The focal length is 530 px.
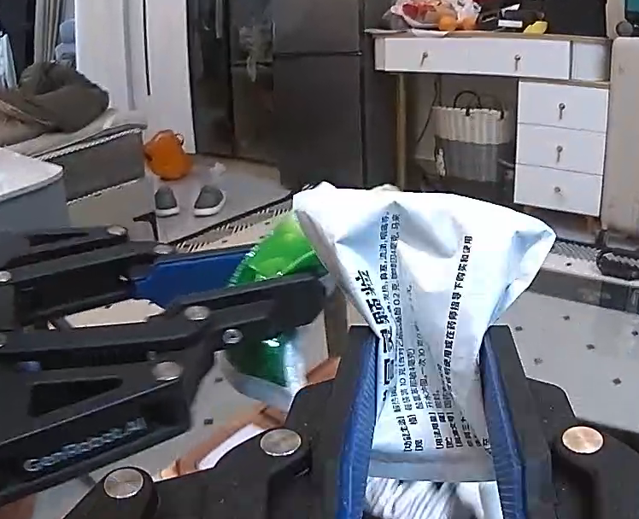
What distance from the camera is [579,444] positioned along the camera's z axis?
0.073 m

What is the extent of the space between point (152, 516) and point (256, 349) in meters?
0.101

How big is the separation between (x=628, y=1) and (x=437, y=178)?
1.129 metres

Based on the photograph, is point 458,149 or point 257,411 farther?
point 458,149

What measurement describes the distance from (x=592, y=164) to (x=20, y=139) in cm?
201.5

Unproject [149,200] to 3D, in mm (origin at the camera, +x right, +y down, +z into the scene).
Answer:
(-689, -222, 2017)

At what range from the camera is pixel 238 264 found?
19.1 cm

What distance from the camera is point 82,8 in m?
2.916

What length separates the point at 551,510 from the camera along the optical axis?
0.066 m

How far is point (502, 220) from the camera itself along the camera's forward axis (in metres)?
0.120

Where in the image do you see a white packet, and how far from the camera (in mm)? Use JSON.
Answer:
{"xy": [433, 296], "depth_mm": 116}

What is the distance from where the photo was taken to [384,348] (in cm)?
11.9

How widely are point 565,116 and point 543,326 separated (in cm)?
141.2

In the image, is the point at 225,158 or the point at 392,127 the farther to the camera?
the point at 225,158

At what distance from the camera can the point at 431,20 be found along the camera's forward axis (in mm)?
1848

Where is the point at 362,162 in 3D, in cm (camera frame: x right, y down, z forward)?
(18.3, -41.8, 224.1)

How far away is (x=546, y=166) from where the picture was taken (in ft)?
5.740

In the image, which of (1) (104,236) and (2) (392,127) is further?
(2) (392,127)
